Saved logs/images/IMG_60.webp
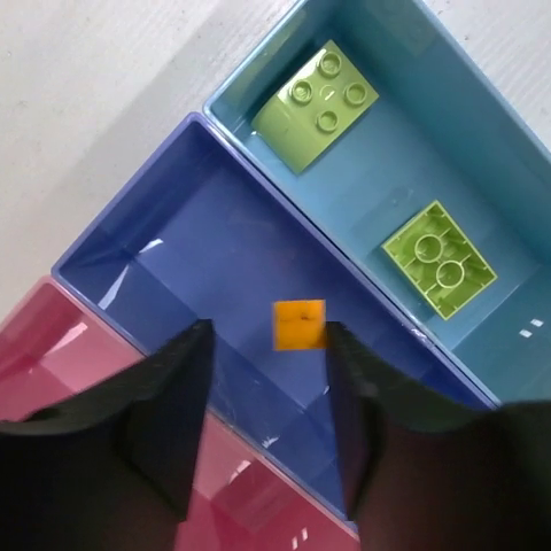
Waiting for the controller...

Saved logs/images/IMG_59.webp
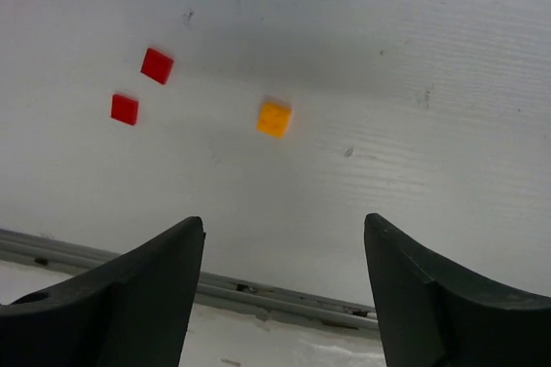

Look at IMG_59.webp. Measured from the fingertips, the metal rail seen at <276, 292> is 16 centimeters away.
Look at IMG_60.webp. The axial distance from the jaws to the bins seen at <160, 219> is 8 centimeters.
